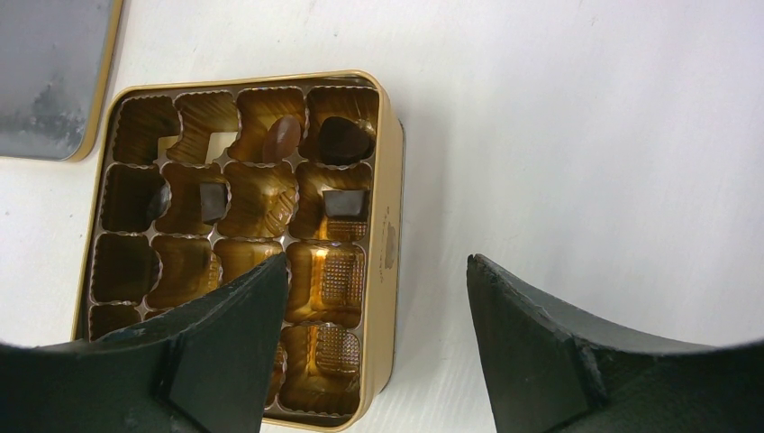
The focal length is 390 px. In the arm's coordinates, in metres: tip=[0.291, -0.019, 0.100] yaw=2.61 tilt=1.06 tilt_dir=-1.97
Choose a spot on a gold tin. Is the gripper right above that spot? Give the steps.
Gold tin: pixel (186, 128)
Going straight down, the gripper lands at: (411, 268)
Gap right in the picture ≈ -0.131 m
Gap up in the picture ≈ 0.083 m
Picture right, in the arm's axes = (cos(yaw), sin(yaw)) = (cos(2.61), sin(2.61)) = (-0.862, 0.507)
Picture up, in the arm's axes = (-sin(yaw), cos(yaw)) = (-0.507, -0.862)
Move = gap right × picture right + gap up × picture up = -0.131 × (-0.862, 0.507) + 0.083 × (-0.507, -0.862) = (0.071, -0.138) m
Goal = tip + move = (0.291, -0.019) + (0.071, -0.138) = (0.362, -0.157) m
Length of the move = √(0.071² + (-0.138)²) = 0.155 m
Lined up (within 0.02 m)? 0.155 ≥ 0.02, so no
